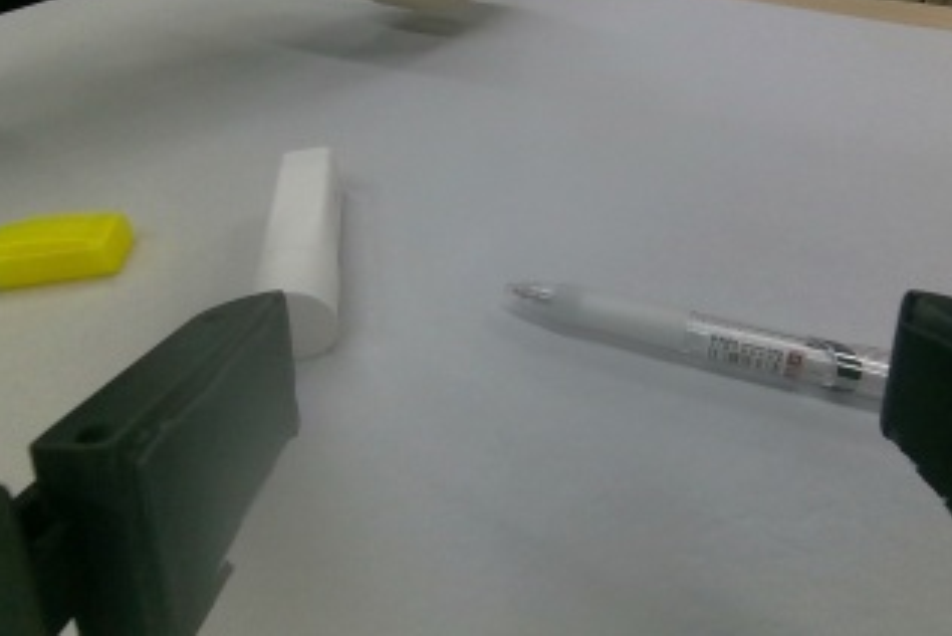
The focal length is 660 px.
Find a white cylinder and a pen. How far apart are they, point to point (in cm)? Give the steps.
White cylinder: at (302, 236), depth ≈ 19.3 cm
Pen: at (839, 372), depth ≈ 16.2 cm
Offset across the image ≈ 14.8 cm
Depth offset = 19.3 - 16.2 = 3.1 cm
Total distance = √(offset across the image² + depth offset²) = √(14.8² + 3.1²) = 15.1 cm
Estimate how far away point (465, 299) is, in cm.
20.0
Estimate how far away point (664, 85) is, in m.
0.30
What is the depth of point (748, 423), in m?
0.16
